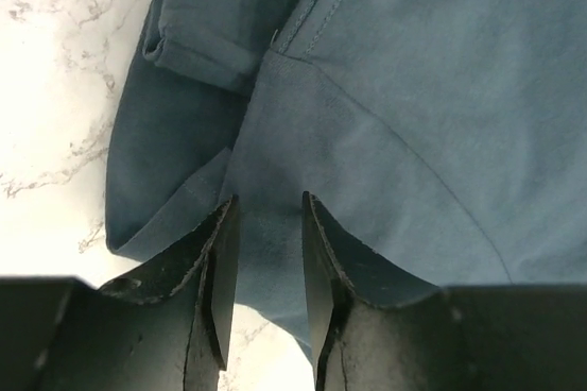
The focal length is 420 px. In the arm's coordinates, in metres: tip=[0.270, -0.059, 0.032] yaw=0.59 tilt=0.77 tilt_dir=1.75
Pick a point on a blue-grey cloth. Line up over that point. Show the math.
Blue-grey cloth: at (427, 94)
Spot straight below the gripper: (264, 202)
Offset right in the picture ~ 0.064 m
Offset up in the picture ~ 0.039 m
Picture right, in the arm's axes = (cos(yaw), sin(yaw)) = (cos(0.59), sin(0.59)) = (0.831, 0.556)
Picture up, in the arm's axes = (-sin(yaw), cos(yaw)) = (-0.556, 0.831)
Move = offset right * picture right + offset up * picture up = 0.064 * (0.831, 0.556) + 0.039 * (-0.556, 0.831) = (0.031, 0.068) m
Goal = tip + move = (0.270, -0.059) + (0.031, 0.068) = (0.301, 0.009) m
Distance to move = sqrt(0.031**2 + 0.068**2) = 0.075 m
Lined up before the move (within 0.02 m)? 0.075 >= 0.02, so no
